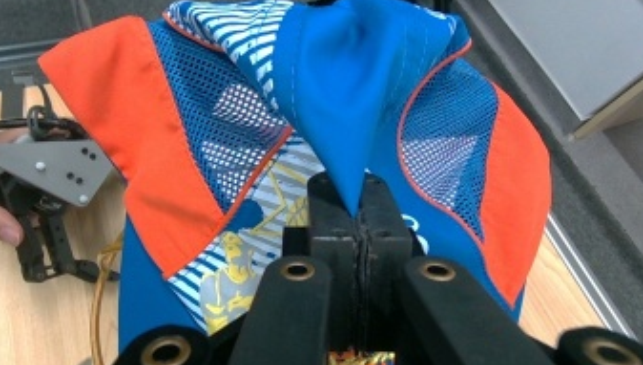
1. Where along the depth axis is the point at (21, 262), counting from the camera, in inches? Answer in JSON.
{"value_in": 12.2}
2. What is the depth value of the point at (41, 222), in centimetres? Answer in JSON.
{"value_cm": 32.2}
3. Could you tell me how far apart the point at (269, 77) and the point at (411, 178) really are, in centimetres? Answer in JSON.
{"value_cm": 5.9}
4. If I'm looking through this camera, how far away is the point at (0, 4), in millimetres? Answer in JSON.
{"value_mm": 1212}
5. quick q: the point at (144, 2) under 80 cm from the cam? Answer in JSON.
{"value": false}
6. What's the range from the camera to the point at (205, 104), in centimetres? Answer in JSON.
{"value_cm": 13.7}
